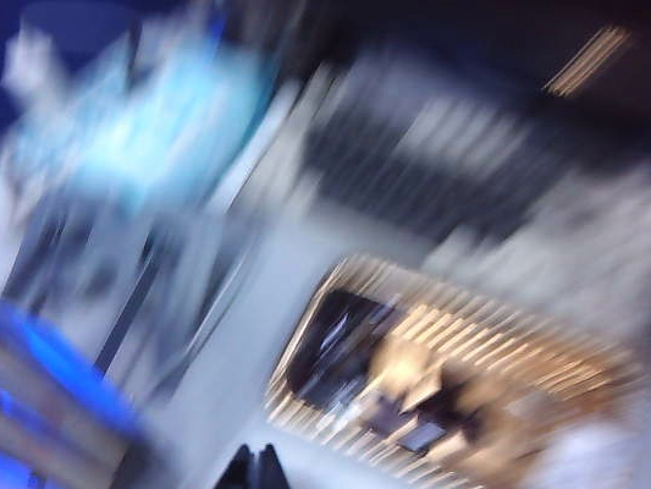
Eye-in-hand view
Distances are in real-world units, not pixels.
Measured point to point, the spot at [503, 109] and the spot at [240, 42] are 30 centimeters apart.
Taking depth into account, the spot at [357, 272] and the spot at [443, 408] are 14 centimeters apart.
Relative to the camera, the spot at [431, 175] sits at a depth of 52 centimeters.
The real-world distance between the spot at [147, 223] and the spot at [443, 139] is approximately 30 centimeters.
